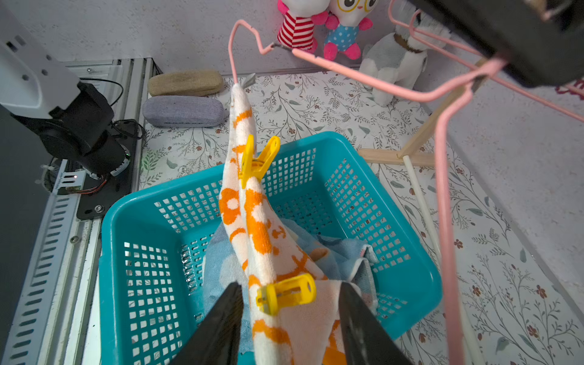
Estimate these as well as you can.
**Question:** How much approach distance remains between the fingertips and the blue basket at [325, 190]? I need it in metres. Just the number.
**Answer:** 0.289

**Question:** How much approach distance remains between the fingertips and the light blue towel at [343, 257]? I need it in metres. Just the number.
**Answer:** 0.172

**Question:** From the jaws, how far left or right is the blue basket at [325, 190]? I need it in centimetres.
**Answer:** right 6.8

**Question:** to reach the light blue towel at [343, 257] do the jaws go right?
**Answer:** yes

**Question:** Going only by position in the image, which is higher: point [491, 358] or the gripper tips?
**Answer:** the gripper tips

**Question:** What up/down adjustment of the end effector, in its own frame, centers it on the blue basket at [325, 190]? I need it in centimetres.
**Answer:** down 11.2

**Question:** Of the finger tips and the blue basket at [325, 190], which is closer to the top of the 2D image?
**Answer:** the blue basket at [325, 190]

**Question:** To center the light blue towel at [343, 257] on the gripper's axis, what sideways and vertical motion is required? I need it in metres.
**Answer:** right 0.083, down 0.158

